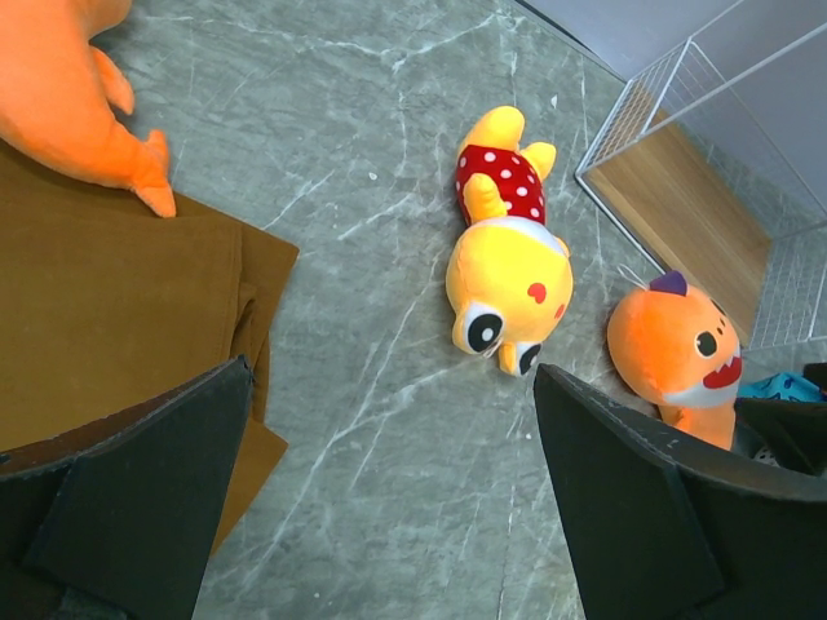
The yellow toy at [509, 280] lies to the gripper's right.
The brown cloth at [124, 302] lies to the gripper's left.
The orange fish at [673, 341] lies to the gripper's right.
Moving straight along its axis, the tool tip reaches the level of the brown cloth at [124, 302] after 8.0 centimetres.
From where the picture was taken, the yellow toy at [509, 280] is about 35.4 centimetres away.
